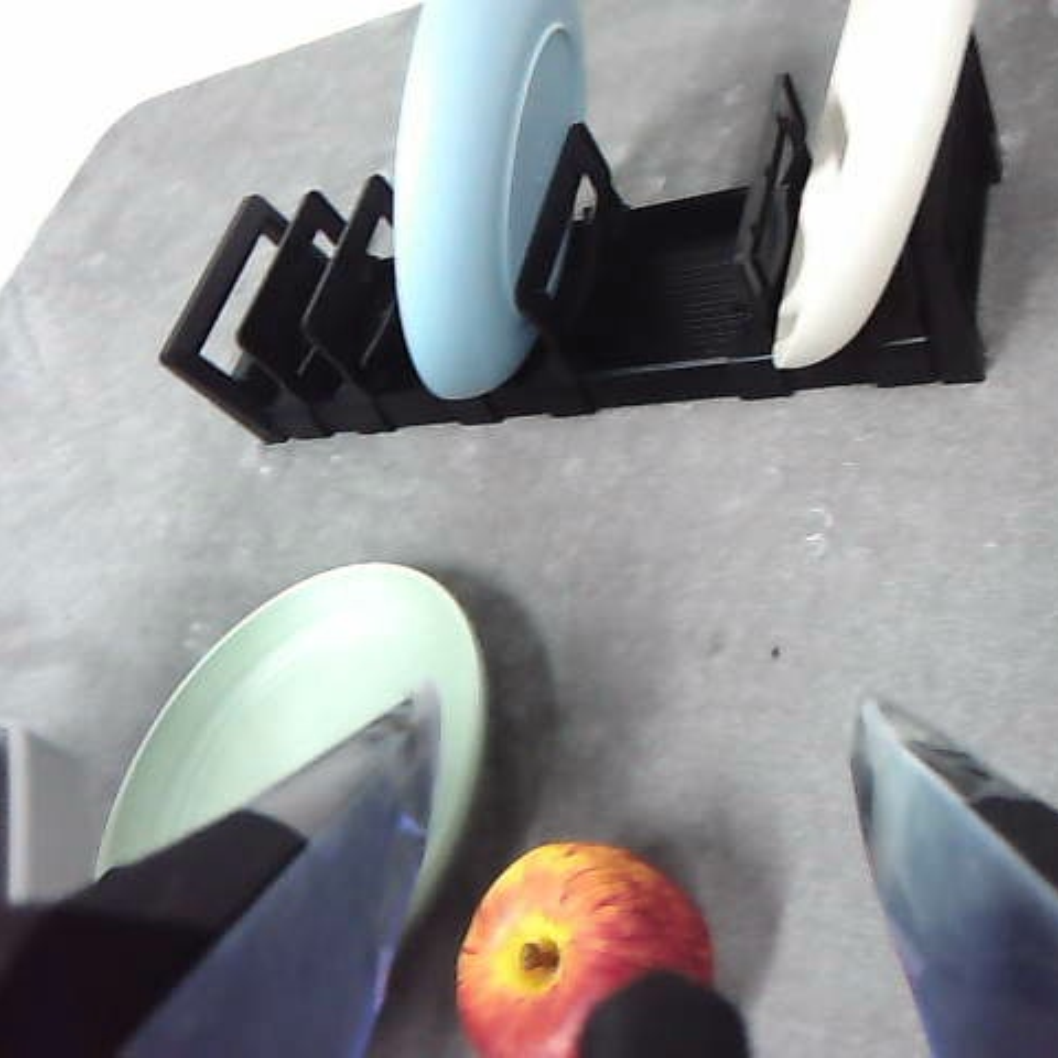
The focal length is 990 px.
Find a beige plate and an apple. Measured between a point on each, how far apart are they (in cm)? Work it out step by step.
Beige plate: pixel (862, 166), depth: about 28.1 cm
Apple: pixel (576, 937), depth: about 27.7 cm
Difference across the image: about 23.1 cm
Depth difference = 28.1 - 27.7 = 0.4 cm
Distance = sqrt(difference across the image^2 + depth difference^2) = sqrt(23.1^2 + 0.4^2) = 23.1 cm
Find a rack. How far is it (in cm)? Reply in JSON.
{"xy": [653, 289], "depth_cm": 48.2}
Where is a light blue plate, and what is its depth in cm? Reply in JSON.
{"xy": [488, 186], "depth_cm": 35.4}
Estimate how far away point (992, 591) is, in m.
0.340
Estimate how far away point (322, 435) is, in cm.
54.9
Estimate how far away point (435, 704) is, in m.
0.416
